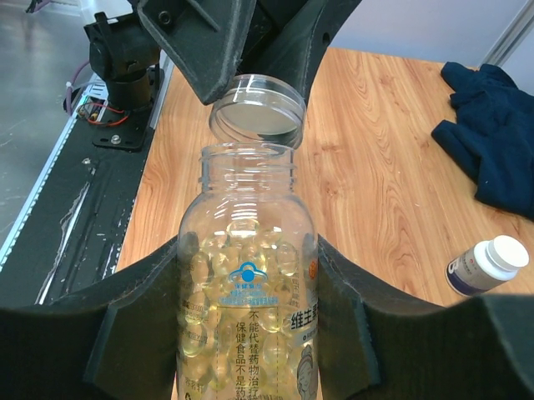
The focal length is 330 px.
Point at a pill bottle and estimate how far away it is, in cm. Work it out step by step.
Location: (494, 262)
Edges: (448, 283), (523, 247)
Apparent size = sqrt((523 - 448)**2 + (283 - 247)**2) = 83 px
Real size ~ 9.4 cm
Depth = focal length * real size / apparent size = 330 * 9.4 / 83 = 37.4 cm
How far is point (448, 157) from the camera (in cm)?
56.8
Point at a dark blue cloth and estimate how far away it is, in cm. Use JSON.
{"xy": [490, 139], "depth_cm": 57.6}
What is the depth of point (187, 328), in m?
0.101
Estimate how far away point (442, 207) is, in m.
0.498
